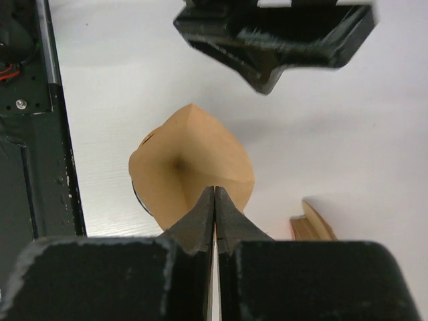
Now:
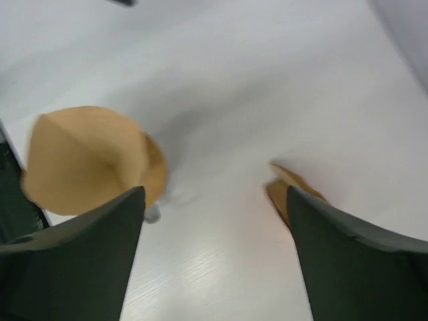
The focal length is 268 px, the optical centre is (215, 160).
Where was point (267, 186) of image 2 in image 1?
[292, 220]
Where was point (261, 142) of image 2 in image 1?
[303, 177]
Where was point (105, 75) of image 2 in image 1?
[180, 54]
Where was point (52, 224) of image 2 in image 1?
[80, 184]
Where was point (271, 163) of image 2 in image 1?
[303, 200]
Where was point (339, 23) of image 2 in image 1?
[418, 89]
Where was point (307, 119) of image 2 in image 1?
[352, 171]
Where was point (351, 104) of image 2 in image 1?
[395, 171]
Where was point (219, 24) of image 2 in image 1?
hidden
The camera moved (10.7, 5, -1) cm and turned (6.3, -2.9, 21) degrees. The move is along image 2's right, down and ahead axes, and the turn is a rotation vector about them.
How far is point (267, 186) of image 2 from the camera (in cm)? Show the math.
Same point in image 1: (292, 220)
Lens distortion: small
With the camera's turn undone = (292, 220) rotated by (-6.3, 2.9, -21) degrees = (332, 217)
Disparity in x = 332 - 267 = 65 px
Pixels from centre = 332 - 215 = 117 px
Depth = (focal length * move right - pixels from centre * move ahead) / disparity = (268 * 10.7 - 117 * (-1)) / 65 = (2867.6 - (-117)) / 65 = 2984.6 / 65 = 45.9 cm
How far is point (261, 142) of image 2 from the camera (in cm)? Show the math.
Same point in image 1: (303, 177)
Lens distortion: small
With the camera's turn undone = (303, 177) rotated by (-6.3, 2.9, -21) degrees = (324, 171)
Disparity in x = 324 - 261 = 63 px
Pixels from centre = 324 - 215 = 109 px
Depth = (focal length * move right - pixels from centre * move ahead) / disparity = (268 * 10.7 - 109 * (-1)) / 63 = (2867.6 - (-109)) / 63 = 2976.6 / 63 = 47.2 cm
